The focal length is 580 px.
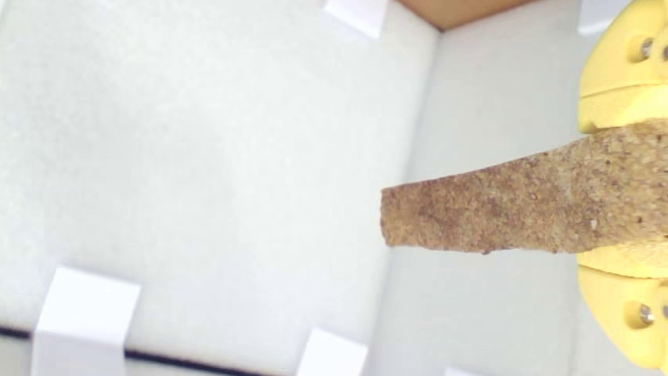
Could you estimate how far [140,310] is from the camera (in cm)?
49.2

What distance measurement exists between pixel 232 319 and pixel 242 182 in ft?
0.433

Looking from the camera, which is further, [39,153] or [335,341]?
[335,341]

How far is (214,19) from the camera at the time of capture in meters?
0.557

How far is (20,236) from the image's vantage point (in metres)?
0.437

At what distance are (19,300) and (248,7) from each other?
13.63 inches

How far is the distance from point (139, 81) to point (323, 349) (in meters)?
0.326

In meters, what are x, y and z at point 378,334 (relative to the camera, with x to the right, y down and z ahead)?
(0.048, 0.158, 0.641)

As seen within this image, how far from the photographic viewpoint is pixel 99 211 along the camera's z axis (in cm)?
47.5

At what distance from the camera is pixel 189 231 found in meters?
0.523

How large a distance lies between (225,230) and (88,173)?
0.452 feet

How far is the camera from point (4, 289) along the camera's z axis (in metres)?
0.429

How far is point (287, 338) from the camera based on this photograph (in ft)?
1.914

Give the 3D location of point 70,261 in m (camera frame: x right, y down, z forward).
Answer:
(-0.216, 0.060, 0.459)

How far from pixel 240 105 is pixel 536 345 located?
34.0 cm

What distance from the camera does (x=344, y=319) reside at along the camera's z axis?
628 millimetres

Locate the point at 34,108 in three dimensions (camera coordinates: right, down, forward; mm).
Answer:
(-241, -64, 447)

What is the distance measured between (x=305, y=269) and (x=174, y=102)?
0.214 metres

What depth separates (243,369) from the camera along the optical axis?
55.0cm

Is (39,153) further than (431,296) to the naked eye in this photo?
No
